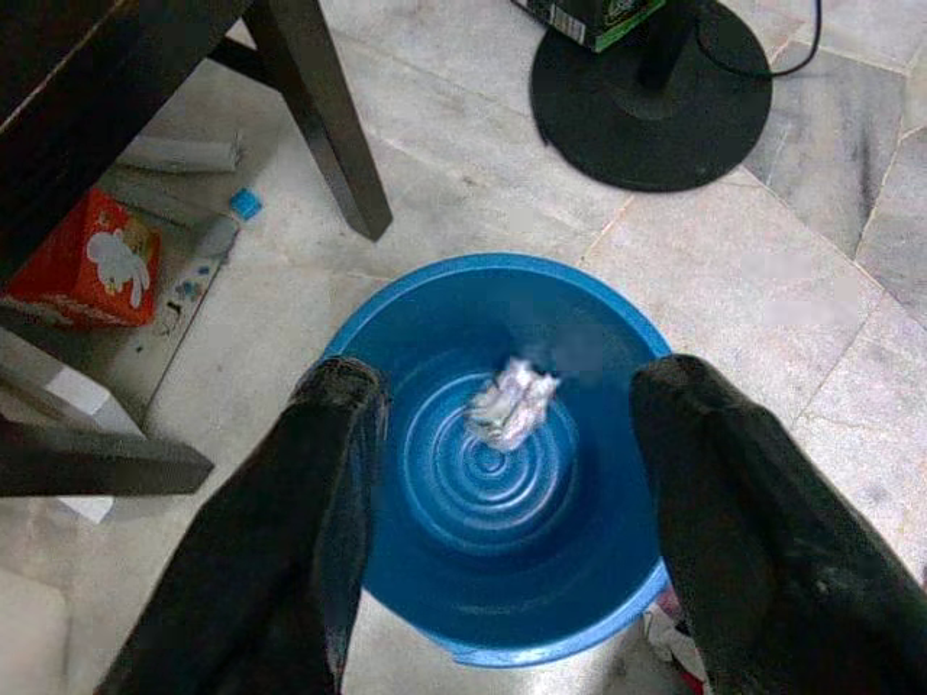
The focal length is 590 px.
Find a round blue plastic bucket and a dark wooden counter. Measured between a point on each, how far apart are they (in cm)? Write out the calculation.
Round blue plastic bucket: at (500, 479), depth: about 63.0 cm
Dark wooden counter: at (312, 100), depth: about 44.6 cm
Gap in the image plane: about 36.4 cm
Depth gap = 63.0 - 44.6 = 18.4 cm
Straight-line distance = sqrt(gap in the image plane^2 + depth gap^2) = sqrt(36.4^2 + 18.4^2) = 40.8 cm
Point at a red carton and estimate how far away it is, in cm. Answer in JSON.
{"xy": [94, 262], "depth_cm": 56.8}
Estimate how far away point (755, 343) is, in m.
0.659
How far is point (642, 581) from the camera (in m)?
0.377
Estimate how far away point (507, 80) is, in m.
0.739
